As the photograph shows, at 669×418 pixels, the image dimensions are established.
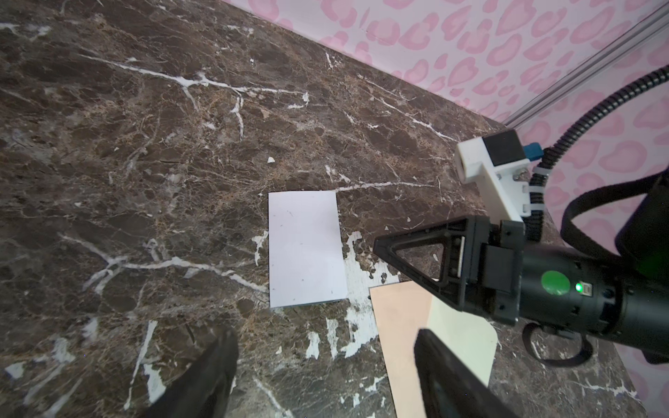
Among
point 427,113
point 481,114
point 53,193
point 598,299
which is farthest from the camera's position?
point 481,114

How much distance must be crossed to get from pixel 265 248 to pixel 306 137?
0.174 meters

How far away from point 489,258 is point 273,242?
0.660ft

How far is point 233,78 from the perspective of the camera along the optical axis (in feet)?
1.117

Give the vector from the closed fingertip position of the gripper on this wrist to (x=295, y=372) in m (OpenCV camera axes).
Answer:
(-0.028, 0.098, 0.133)

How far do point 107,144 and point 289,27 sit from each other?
1.263 ft

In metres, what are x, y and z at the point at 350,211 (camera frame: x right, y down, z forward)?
(0.035, 0.005, 0.334)

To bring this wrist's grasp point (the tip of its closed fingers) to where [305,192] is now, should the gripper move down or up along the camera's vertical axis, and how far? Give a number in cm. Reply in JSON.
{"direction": "up", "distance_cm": 6.9}

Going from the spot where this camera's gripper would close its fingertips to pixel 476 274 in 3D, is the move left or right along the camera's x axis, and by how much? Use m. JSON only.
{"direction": "right", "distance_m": 0.107}

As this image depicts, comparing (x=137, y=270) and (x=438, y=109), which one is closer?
(x=137, y=270)

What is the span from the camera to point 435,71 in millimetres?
590

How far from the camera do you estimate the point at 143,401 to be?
0.177 meters

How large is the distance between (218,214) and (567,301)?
29.9 cm

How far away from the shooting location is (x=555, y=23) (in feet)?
1.699

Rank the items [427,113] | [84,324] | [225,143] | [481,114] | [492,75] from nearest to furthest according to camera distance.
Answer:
1. [84,324]
2. [225,143]
3. [427,113]
4. [492,75]
5. [481,114]

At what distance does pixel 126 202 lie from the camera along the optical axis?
8.77 inches

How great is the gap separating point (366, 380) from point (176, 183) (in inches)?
11.18

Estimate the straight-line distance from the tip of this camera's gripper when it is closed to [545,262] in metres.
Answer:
0.170

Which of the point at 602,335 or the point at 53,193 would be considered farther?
the point at 53,193

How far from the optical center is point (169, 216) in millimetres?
234

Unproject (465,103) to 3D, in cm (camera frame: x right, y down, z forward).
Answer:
(40.9, -28.7, 68.4)

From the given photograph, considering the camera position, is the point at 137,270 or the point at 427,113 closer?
the point at 137,270

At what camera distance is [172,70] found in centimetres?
30.1

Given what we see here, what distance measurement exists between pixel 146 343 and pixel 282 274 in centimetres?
12.3

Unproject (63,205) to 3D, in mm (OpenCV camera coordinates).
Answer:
(-226, -2, 202)

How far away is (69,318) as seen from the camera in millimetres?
177

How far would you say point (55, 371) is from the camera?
0.538 ft
